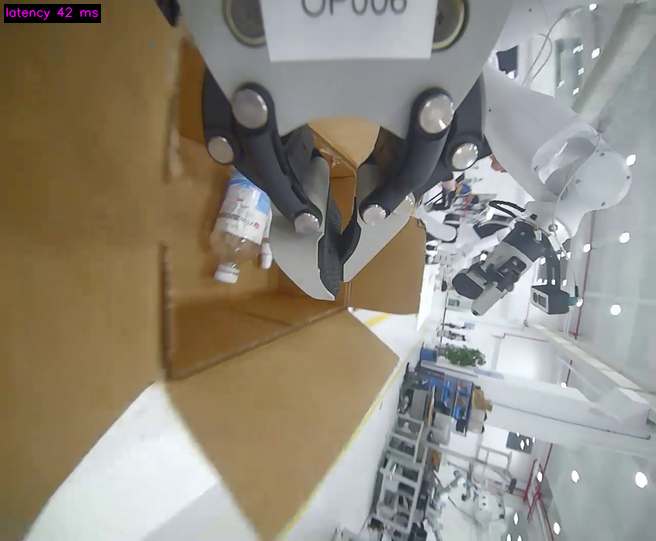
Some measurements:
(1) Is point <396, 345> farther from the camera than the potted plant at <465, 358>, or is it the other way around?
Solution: potted plant at <465, 358>
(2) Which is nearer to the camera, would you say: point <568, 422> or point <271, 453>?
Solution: point <271, 453>
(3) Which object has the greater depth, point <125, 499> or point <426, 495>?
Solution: point <426, 495>
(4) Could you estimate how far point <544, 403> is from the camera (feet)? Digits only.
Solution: 15.3
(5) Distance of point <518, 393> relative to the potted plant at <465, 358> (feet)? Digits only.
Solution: 4.0
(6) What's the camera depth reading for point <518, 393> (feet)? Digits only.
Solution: 16.0
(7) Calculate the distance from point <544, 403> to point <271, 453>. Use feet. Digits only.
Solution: 21.5
